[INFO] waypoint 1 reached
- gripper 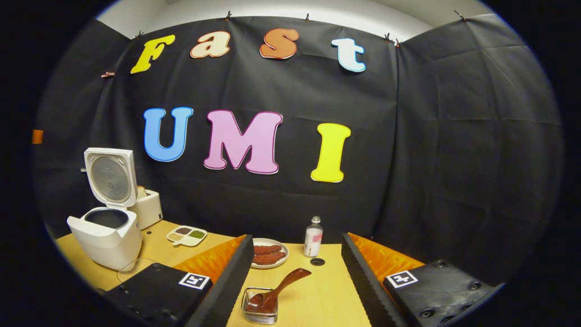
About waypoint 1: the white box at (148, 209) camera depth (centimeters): 62.2
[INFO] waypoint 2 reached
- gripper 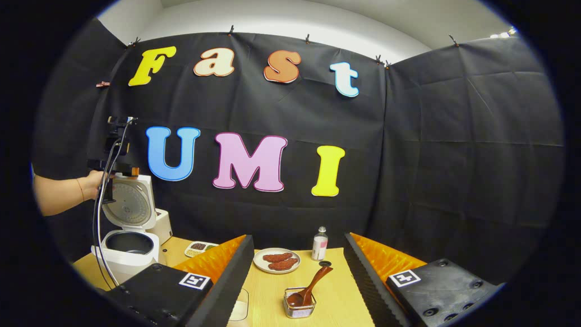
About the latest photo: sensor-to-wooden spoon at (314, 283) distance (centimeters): 40.0
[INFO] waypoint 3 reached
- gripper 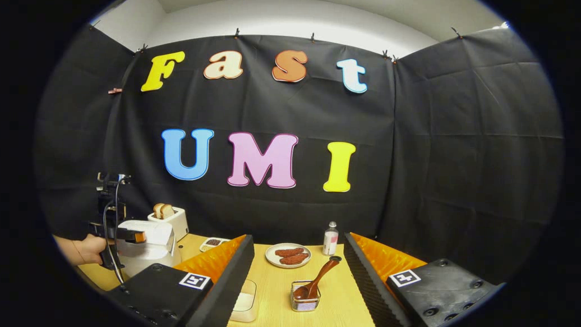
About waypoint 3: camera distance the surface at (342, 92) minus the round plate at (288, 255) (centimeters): 20.3
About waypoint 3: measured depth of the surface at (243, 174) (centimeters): 91.8
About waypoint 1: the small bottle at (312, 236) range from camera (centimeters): 58.1
